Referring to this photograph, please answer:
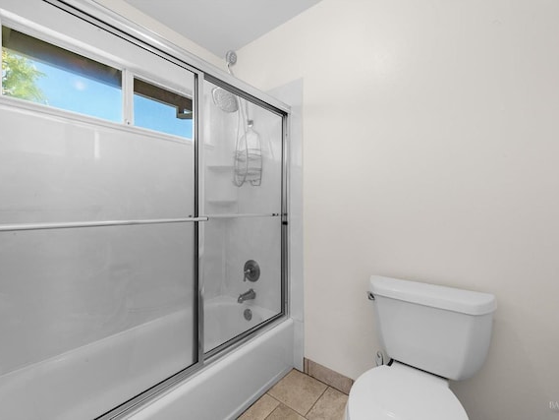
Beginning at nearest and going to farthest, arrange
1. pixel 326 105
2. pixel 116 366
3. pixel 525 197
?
1. pixel 525 197
2. pixel 116 366
3. pixel 326 105

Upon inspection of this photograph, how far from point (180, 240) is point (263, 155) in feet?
2.65

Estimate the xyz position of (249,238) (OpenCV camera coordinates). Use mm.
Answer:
(-218, 200, 1762)

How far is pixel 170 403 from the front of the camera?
3.33ft

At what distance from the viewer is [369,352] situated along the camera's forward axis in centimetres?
143

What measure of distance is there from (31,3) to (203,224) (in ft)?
3.40

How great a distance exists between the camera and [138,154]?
137cm

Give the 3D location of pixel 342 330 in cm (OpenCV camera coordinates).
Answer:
(37, 72, 153)

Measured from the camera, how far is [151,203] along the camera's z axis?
1.33 metres

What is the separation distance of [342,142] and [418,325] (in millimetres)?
1010

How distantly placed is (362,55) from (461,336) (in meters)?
1.45

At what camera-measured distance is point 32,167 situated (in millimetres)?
1121

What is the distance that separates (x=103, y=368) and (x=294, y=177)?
1515mm

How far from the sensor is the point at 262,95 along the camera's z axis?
1.60 metres

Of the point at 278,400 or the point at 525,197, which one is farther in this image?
the point at 278,400

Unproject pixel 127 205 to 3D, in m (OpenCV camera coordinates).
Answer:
(-0.79, -0.02, 1.27)

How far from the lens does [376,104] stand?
140 cm

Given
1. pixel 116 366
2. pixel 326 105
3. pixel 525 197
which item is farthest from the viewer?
pixel 326 105

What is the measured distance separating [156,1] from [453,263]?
7.30 feet

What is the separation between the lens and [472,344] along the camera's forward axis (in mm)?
1012

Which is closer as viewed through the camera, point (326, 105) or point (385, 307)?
point (385, 307)

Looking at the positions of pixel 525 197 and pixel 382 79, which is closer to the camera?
pixel 525 197

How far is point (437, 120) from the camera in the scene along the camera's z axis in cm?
124
